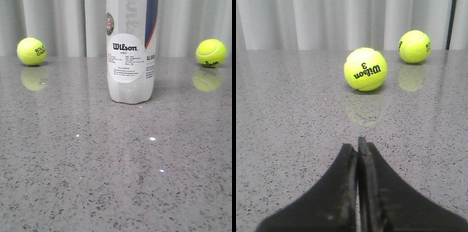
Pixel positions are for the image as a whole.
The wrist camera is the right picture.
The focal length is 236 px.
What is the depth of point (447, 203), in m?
0.19
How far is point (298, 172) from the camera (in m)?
0.23
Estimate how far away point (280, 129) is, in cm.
29.8
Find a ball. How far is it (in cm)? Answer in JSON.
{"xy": [365, 69], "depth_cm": 36.4}
